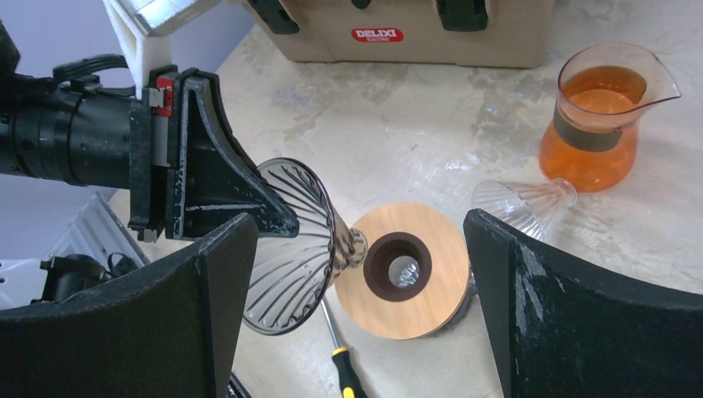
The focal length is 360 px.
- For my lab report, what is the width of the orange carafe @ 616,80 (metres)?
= 0.086
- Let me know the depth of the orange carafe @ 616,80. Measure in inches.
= 12.1
